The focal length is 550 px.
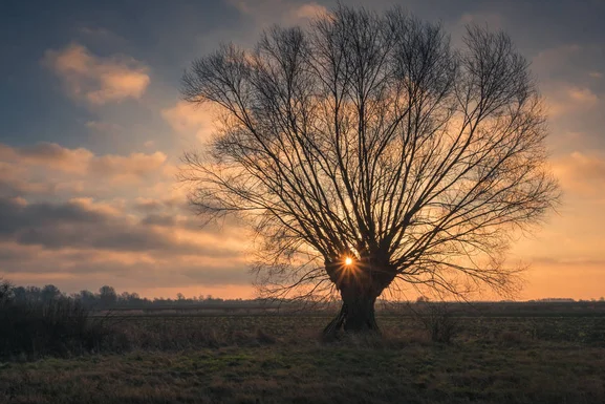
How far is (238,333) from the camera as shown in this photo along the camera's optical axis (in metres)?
22.2

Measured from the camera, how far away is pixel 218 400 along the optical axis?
10.7m

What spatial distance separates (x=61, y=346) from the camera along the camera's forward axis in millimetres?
18923

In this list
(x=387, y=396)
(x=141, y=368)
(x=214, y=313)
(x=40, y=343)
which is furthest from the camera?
(x=214, y=313)

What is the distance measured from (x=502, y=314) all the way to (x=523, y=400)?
2023 inches

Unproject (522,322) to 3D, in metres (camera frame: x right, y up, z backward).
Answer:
(16.30, -8.92, -40.87)

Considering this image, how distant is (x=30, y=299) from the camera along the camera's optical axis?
2214cm

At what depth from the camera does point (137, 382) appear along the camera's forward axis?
40.4ft

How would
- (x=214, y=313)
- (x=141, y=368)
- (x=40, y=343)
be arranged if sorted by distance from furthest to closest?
1. (x=214, y=313)
2. (x=40, y=343)
3. (x=141, y=368)

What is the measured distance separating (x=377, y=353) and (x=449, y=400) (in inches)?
234

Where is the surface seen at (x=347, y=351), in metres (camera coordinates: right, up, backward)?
(1.37, -4.52, -16.72)

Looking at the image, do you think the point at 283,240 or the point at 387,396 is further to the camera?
the point at 283,240

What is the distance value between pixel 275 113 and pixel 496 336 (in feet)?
42.0

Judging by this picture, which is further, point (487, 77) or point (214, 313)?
point (214, 313)

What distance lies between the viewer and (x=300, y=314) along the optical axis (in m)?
20.8

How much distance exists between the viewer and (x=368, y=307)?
2093 centimetres

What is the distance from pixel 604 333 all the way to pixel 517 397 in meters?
23.1

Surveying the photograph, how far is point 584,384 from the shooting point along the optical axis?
37.0 ft

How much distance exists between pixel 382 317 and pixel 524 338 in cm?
2509

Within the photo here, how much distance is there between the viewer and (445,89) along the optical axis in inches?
813

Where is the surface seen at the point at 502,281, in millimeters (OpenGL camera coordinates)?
(7072, -2813, -19481)

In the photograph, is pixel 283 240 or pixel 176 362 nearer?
pixel 176 362

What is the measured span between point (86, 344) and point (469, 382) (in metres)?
13.8
